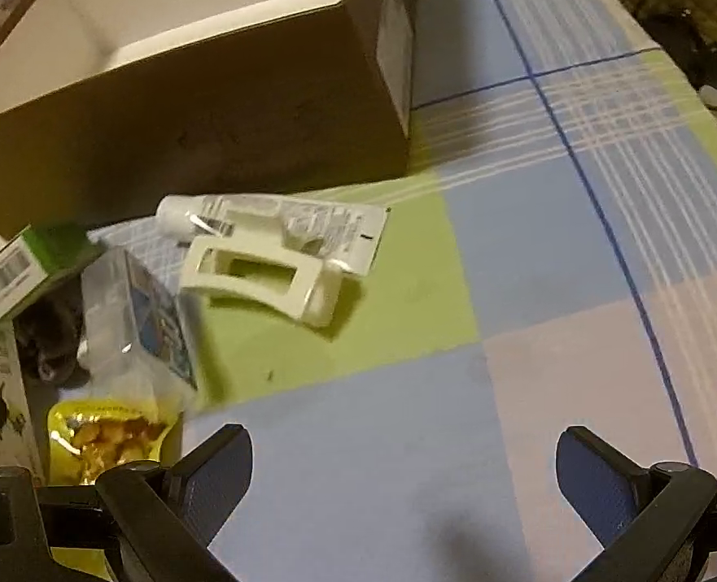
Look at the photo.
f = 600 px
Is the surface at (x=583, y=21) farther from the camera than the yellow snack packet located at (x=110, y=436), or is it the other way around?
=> The farther one is the surface at (x=583, y=21).
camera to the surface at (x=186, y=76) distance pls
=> Approximately 29.0 cm.
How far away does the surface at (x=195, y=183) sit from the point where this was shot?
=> It's roughly 36.7 cm from the lens.
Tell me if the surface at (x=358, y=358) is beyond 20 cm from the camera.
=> Yes.
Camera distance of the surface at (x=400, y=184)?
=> I'd say 34.4 cm.
